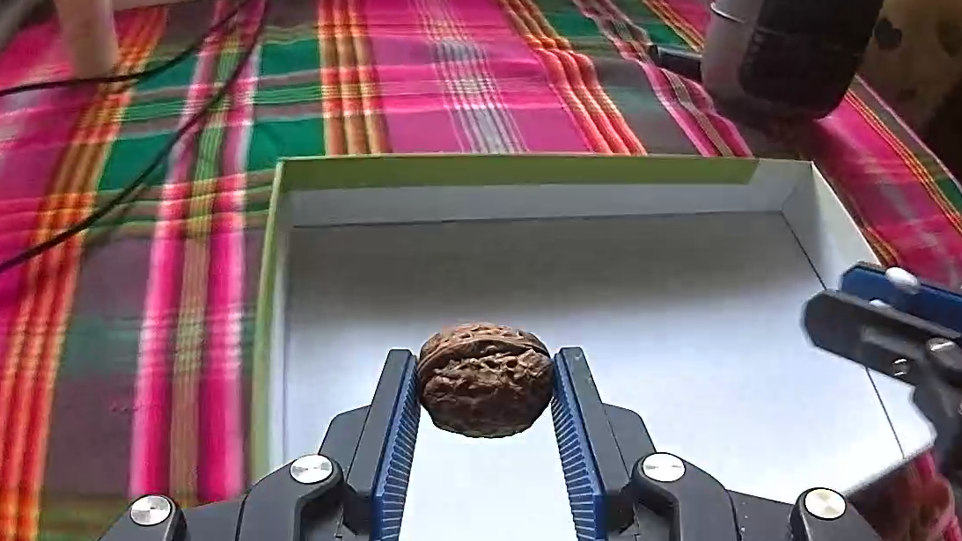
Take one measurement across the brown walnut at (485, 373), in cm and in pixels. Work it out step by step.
Real size ≈ 2.5 cm
Edge pixels: (485, 323), (485, 438)
Size in pixels = 438 - 323 = 115 px
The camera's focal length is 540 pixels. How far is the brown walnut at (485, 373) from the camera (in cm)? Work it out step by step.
Distance from the camera = focal length · real size / size in pixels = 540 · 2.5 / 115 = 11.7 cm
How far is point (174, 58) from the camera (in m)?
0.27
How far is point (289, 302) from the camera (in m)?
0.18
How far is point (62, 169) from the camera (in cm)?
20.3
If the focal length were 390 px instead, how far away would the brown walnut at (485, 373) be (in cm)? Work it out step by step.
Distance from the camera = focal length · real size / size in pixels = 390 · 2.5 / 115 = 8.5 cm
